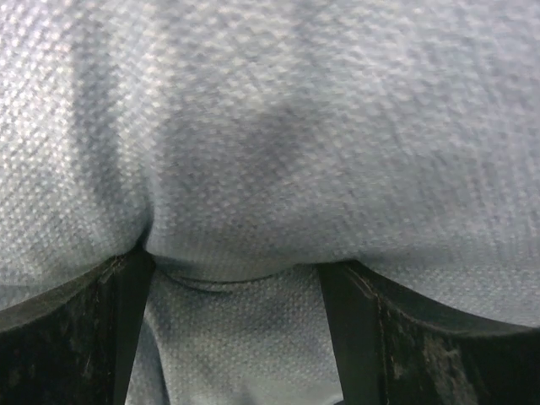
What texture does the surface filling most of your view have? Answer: It has a fine, bumpy woven texture with small repeating dots.
What's the camera's distance to the point at 348,366 in centimetres? Round it. Number only. Answer: 11
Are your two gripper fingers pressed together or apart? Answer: Apart
Less than 5 cm from the camera: is that where the point at 153,134 is? Write 1 for yes and 0 for no. Answer: 0
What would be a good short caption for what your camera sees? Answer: Dark gripper fingers up close against woven fabric.
